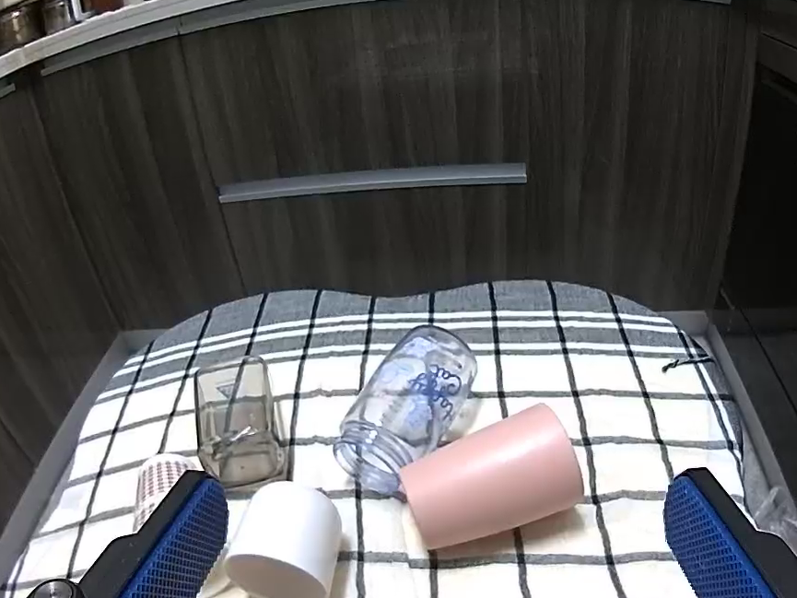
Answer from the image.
In a horizontally mirrored copy of this shot, the plain white cup located at (x=286, y=543) sits on which side of the pink cup located at (x=516, y=472), right or left?
a: left
b: right
Answer: b
To line the pink cup located at (x=516, y=472) up horizontally with the plain white cup located at (x=286, y=543) in the image, which way should it not slide, left or right?
a: left
b: right
Answer: b
